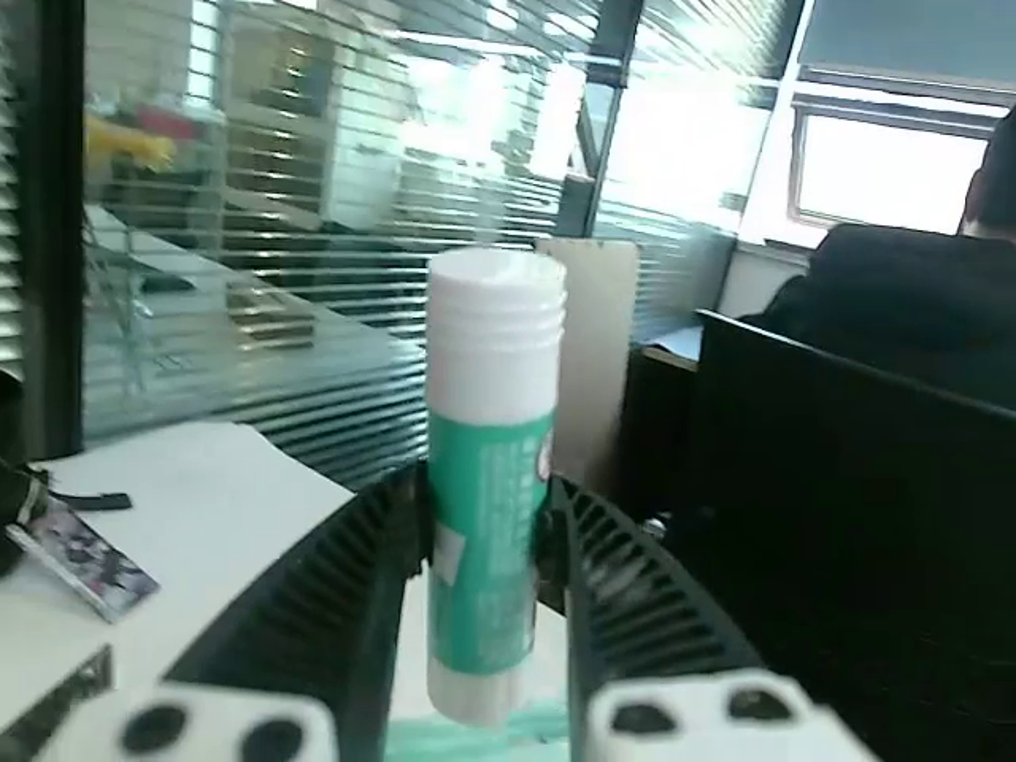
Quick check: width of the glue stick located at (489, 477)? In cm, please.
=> 2 cm
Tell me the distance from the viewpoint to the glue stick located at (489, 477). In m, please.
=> 0.12 m
